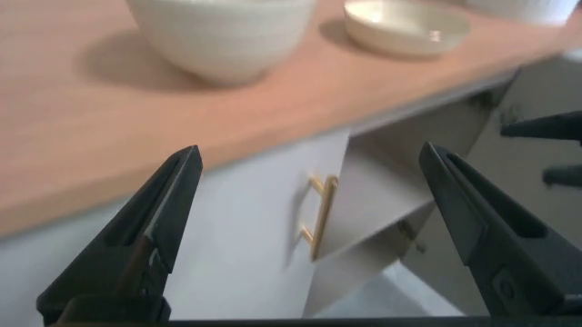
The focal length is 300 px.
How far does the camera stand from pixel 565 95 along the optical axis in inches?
15.85

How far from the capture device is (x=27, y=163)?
0.140m

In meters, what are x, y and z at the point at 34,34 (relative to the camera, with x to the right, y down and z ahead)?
(-0.254, -0.132, 0.292)

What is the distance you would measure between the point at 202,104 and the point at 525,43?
38.7 centimetres

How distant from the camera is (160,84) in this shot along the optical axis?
0.213 meters

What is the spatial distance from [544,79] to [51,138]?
559 millimetres

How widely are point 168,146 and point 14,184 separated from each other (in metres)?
0.068

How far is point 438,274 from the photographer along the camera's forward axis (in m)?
0.736

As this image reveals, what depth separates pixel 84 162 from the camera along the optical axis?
145mm

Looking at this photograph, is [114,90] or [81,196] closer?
[81,196]

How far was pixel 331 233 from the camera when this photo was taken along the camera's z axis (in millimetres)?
552

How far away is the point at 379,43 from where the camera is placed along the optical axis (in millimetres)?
288

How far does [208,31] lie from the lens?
176 millimetres

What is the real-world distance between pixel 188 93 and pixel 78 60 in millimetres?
120

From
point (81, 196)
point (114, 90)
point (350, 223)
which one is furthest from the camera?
point (350, 223)

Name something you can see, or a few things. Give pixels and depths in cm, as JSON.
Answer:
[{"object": "bowl", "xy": [223, 36], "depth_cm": 18.1}]

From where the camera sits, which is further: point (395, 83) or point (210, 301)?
point (210, 301)

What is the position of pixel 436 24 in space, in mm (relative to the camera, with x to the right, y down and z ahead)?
(169, -164, 338)
